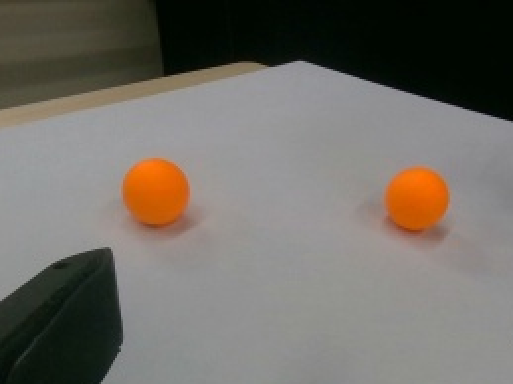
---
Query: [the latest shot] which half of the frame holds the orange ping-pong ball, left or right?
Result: left
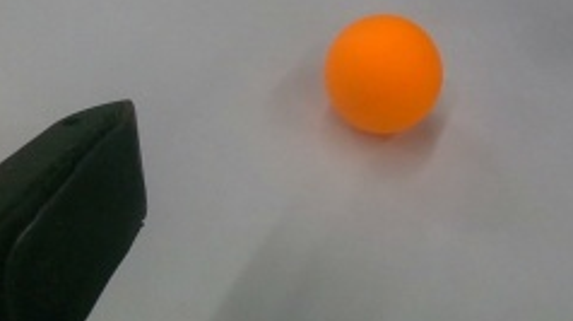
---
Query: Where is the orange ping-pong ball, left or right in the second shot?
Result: right
